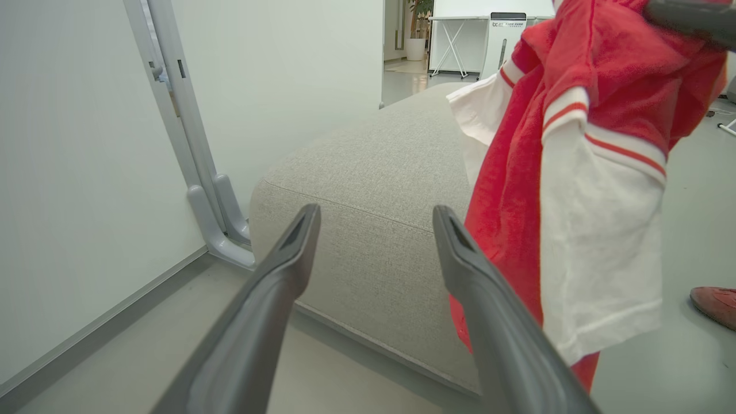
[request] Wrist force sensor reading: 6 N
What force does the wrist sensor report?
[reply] 6 N
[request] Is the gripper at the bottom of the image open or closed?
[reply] It is open.
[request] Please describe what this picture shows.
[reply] Two dark gripper fingers extend towards a light grey upholstered piece of furniture beside pale panels, while a red and white garment hangs on the right in a room with a grey floor.
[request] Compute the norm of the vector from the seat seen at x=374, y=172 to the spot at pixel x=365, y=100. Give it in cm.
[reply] 90.4 cm
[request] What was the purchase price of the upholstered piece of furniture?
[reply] The photo cannot show that.
